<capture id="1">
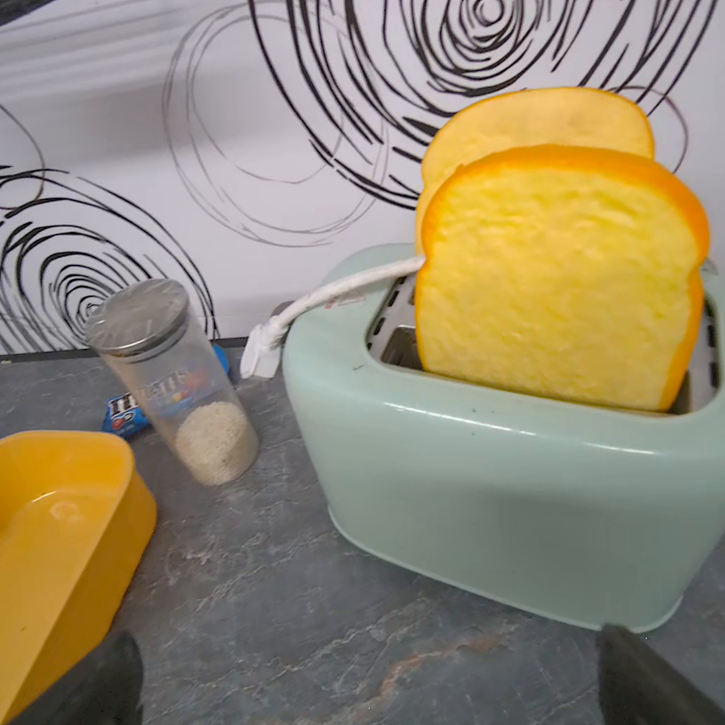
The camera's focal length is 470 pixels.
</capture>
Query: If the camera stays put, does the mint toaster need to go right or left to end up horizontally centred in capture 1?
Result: left
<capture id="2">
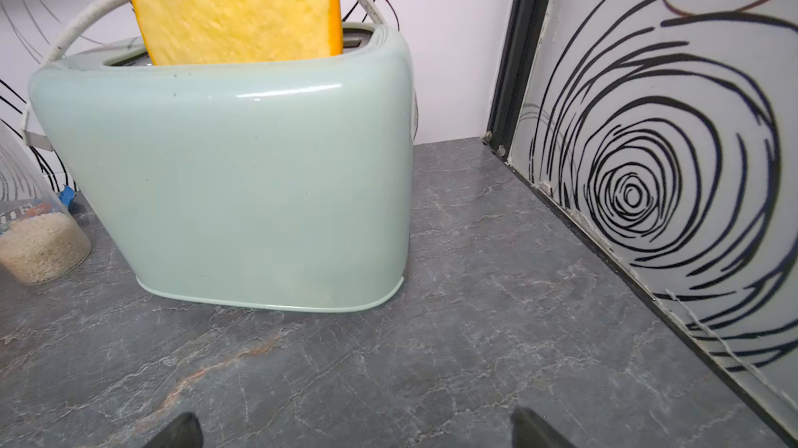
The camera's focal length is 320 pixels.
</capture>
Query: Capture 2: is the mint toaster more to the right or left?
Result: left
